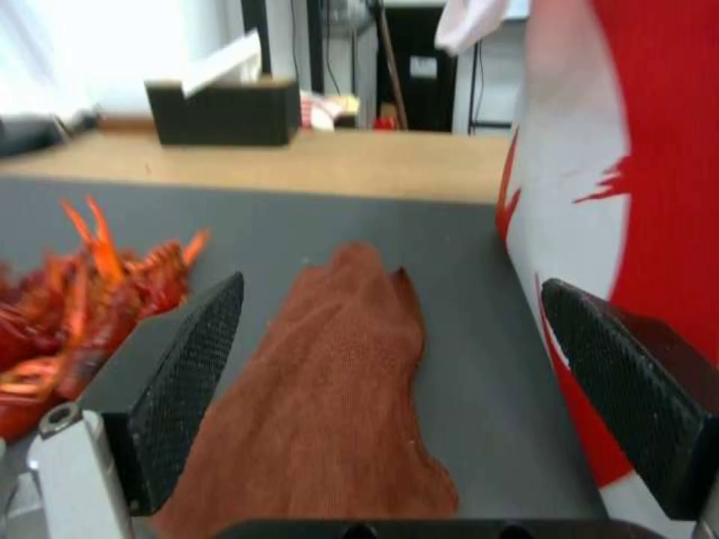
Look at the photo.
**Does the surface at [352, 58] appear closer to the camera than the towel at [337, 389] in this picture?**
nope

**The surface at [148, 247]: less than 20 centimeters from camera?**
nope

**Which is nearer in depth, the surface at [281, 417] or the surface at [268, 180]?**
the surface at [281, 417]

**Where along the depth axis is the surface at [80, 197], counting from the camera, in centimetres?**
47.4 centimeters

**is the surface at [126, 167] further away than 27 centimeters from cam**
yep

**What is the distance between the towel at [337, 389] and the surface at [281, 417], measured point to point, in centimetres?**
3.1 centimeters

**The surface at [198, 84] is less than 30 centimeters from camera, true?**
nope

